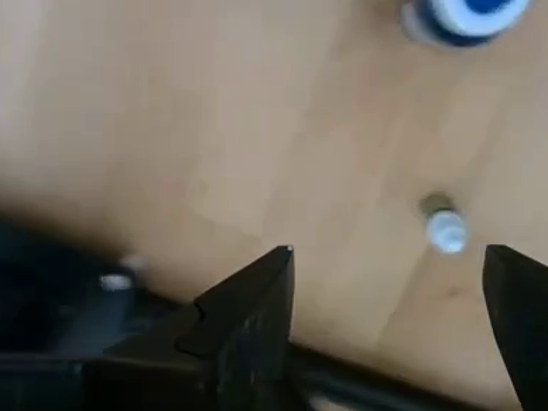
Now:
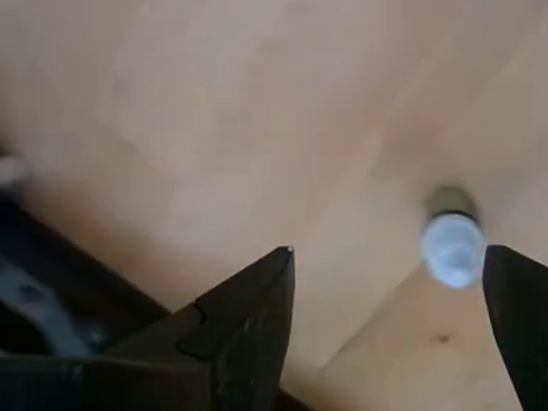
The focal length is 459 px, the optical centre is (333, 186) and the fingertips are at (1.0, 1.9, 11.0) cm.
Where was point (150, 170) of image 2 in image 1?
[234, 235]
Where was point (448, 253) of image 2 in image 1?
[445, 234]
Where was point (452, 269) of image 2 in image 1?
[449, 242]
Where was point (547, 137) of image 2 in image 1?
[486, 151]
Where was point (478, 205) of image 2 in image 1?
[456, 202]
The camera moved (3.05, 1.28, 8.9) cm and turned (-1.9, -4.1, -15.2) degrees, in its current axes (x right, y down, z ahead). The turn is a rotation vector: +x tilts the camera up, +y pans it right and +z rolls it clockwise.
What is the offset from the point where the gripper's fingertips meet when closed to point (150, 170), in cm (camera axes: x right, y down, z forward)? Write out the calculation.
Match in image 1: (234, 235)
Lens distortion: small
Without the rotation = (234, 235) rotated by (1.9, 4.1, 15.2) degrees = (261, 196)
Shift in x = 261 - 150 = 111 px
Pixels from centre = 261 - 333 = -72 px
Depth = (focal length × move right - pixels from centre × move ahead) / shift = (459 × 3.05 - (-72) × 8.9) / 111 = (1399.95 - (-640.8)) / 111 = 2040.75 / 111 = 18.4 cm
Right of the camera = (x - centre x) × depth / focal length = (150 - 333) × 18.4 / 459 = -7.3 cm
Down from the camera = (y - centre y) × depth / focal length = (170 - 186) × 18.4 / 459 = -0.6 cm
Offset = (right, down, depth) - fingertips = (-7.3, -0.6, 18.4) - (1.0, 1.9, 11.0) = (-8.3, -2.5, 7.4) cm
Is that point where the fingertips would close? no
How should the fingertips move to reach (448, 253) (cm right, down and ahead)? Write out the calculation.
Match in image 1: (445, 234)
Lens distortion: small, but the point shifts too little to triangulate reliably
Depth ≈ 13.3 cm
Right of the camera = (x - centre x) × depth / focal length = (448 - 333) × 13.3 / 459 = 3.3 cm
Down from the camera = (y - centre y) × depth / focal length = (253 - 186) × 13.3 / 459 = 1.9 cm
Offset = (right, down, depth) - fingertips = (3.3, 1.9, 13.3) - (1.0, 1.9, 11.0) = (2.3, 0.0, 2.3) cm
Is that point where the fingertips would close? no
